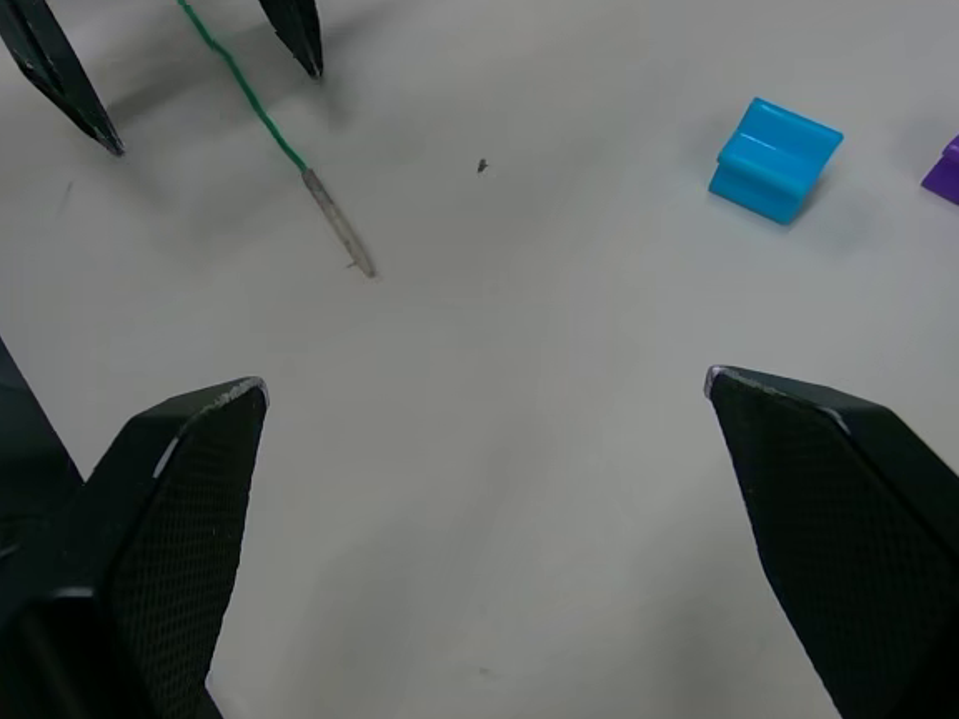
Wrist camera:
> For my lab report, what is the width of the blue block @ (776, 155)?
A: 1.2 in
B: 0.6 in
A
> In this picture, how far from the camera is the blue block @ (776, 155)?
A: 15.9 in
B: 8.5 in
B
